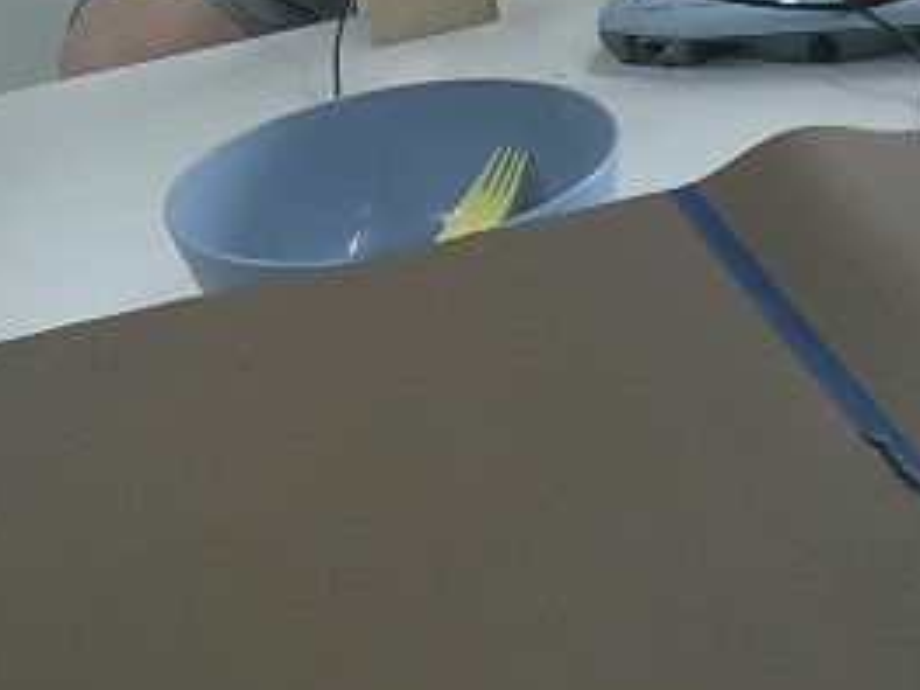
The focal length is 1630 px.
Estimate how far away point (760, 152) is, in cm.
60.5
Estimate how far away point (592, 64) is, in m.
1.032
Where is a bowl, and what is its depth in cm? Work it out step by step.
Position in the image: (348, 180)
Edges: (169, 219), (613, 120)
Size in the image = √((613 − 169)² + (219 − 120)²) = 455 px
Physical size ≈ 19.5 cm
Depth = focal length × physical size ÷ size in the image = 1630 × 19.5 ÷ 455 = 69.9 cm
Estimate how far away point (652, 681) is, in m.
0.382
